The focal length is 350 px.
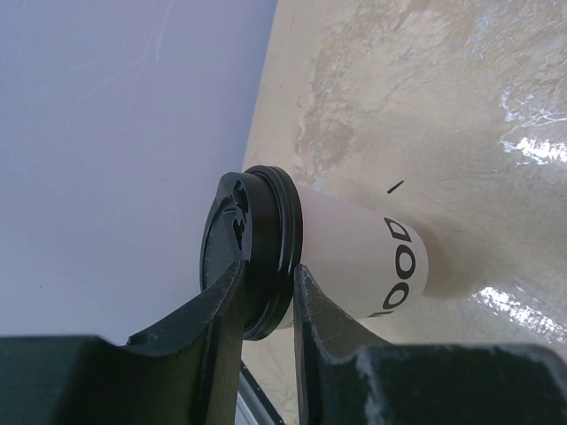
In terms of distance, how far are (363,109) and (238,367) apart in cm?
24.5

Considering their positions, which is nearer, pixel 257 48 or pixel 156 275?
pixel 257 48

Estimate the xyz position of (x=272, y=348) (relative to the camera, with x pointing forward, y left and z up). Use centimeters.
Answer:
(39.8, 1.9, -15.4)

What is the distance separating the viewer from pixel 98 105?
14.91 inches

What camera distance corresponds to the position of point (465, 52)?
0.229 meters

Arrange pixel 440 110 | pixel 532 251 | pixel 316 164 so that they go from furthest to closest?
pixel 316 164 > pixel 440 110 > pixel 532 251

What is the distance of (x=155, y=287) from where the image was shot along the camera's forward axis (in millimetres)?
496

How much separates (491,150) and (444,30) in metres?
0.096

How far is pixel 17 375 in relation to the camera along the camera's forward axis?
0.031 metres

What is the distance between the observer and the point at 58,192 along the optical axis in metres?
0.388

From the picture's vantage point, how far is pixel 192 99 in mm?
429

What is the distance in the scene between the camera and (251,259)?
0.144 meters

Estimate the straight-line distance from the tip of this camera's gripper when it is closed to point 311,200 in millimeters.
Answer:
44

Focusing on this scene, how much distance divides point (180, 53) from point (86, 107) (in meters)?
0.122

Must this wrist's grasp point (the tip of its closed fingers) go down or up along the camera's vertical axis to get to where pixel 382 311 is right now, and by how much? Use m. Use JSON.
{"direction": "down", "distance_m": 0.031}

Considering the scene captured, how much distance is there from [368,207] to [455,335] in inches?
4.54

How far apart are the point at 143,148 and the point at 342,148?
0.816 ft

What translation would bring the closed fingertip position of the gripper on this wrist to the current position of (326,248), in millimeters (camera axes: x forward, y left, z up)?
(13, -26, 9)

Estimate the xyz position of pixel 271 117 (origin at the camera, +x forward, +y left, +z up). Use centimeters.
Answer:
(41.5, 2.1, 11.8)

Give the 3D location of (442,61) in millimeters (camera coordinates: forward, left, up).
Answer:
(242, -108, 109)

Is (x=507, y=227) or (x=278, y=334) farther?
(x=278, y=334)

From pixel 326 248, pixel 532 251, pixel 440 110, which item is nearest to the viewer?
pixel 326 248

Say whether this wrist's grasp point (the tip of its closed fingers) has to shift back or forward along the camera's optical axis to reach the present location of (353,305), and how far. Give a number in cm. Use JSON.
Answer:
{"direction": "forward", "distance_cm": 3.2}

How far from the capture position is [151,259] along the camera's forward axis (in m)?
0.478

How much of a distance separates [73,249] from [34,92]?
7.14 inches

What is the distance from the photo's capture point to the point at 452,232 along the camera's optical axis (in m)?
0.232
